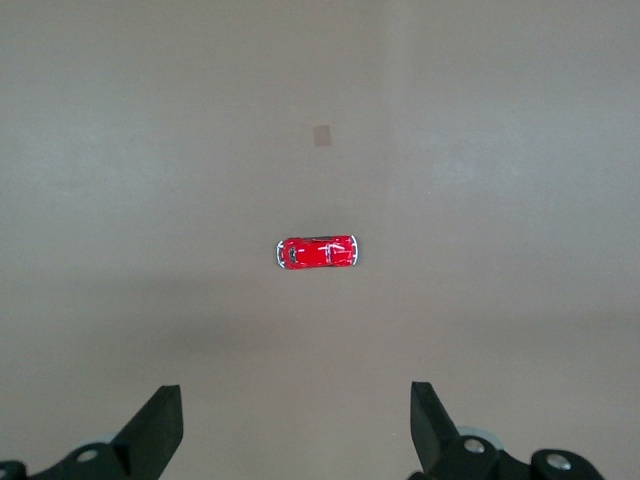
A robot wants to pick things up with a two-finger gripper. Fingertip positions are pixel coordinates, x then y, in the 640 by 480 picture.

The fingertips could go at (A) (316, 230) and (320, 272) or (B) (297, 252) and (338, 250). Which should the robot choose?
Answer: A

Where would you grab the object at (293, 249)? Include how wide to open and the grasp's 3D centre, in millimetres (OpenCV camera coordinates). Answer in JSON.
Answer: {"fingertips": [[316, 231], [319, 271]], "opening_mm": 60, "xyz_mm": [-8, 10, 573]}

